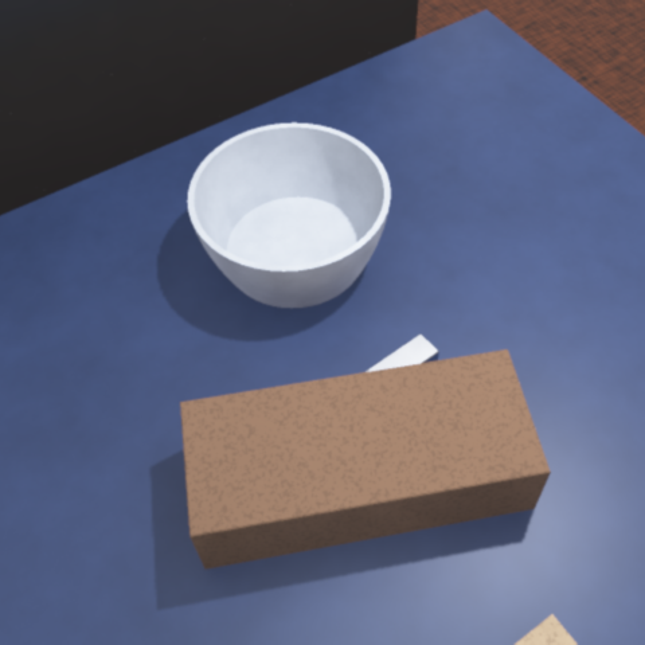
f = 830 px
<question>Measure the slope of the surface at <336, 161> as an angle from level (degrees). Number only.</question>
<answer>77</answer>
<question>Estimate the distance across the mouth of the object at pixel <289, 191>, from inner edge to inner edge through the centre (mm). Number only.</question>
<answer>146</answer>
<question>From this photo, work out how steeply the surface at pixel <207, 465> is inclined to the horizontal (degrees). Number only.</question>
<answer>0</answer>
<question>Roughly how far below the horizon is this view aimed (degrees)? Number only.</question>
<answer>55</answer>
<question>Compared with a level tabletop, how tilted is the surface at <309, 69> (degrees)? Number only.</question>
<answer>90</answer>
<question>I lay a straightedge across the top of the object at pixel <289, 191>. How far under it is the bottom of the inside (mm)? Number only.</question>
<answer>65</answer>
